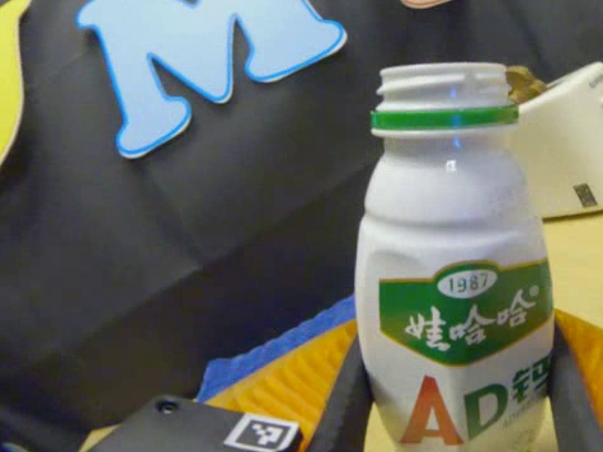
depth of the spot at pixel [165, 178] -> 20.9 inches.
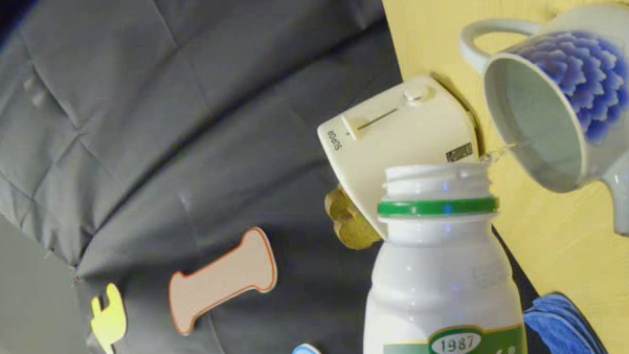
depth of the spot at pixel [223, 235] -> 29.9 inches.
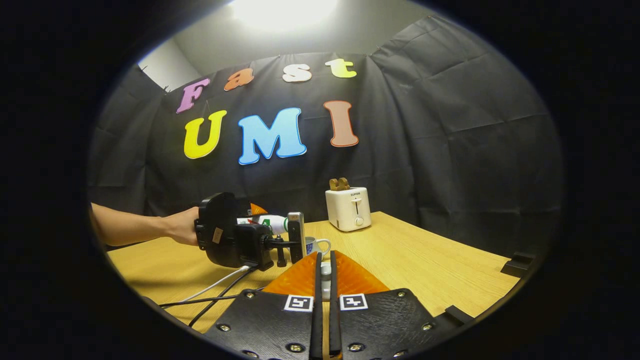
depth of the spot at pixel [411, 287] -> 6.6 inches.
